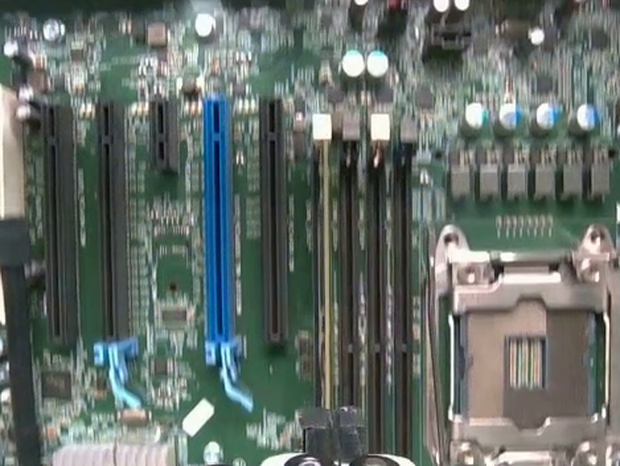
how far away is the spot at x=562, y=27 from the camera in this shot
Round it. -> 0.20m
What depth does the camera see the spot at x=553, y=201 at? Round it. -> 0.20m
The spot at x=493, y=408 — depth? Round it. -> 0.19m
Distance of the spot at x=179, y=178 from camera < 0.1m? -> No
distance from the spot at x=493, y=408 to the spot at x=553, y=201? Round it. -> 0.08m
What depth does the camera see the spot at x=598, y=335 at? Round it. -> 0.20m
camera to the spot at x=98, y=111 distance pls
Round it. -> 0.19m
